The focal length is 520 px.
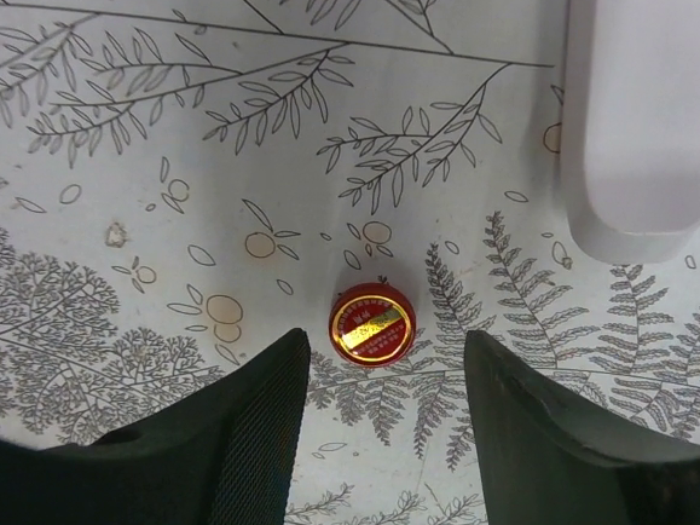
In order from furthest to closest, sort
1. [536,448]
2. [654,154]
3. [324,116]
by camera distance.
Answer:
1. [324,116]
2. [654,154]
3. [536,448]

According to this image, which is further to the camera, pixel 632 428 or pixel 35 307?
pixel 35 307

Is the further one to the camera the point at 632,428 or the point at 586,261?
the point at 586,261

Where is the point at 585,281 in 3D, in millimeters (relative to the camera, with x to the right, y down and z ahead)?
(71, 6, 152)

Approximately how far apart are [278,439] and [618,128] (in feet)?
0.338

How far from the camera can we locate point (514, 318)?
15.7cm

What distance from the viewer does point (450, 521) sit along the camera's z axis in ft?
0.617

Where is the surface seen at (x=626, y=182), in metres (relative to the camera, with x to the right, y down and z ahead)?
(0.065, -0.019, 0.119)

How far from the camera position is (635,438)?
0.229ft

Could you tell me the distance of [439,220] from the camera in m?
0.148

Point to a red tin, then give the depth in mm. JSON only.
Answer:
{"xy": [371, 324], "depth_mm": 153}

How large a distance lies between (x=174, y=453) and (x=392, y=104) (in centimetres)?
10.2

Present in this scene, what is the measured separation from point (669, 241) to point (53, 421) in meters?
0.193

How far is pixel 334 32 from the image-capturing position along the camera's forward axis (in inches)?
5.19

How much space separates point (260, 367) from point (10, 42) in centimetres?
10.4

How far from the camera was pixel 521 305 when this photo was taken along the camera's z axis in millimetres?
156

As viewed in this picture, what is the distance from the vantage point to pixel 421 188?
0.475 feet

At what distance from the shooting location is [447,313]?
15.8 centimetres
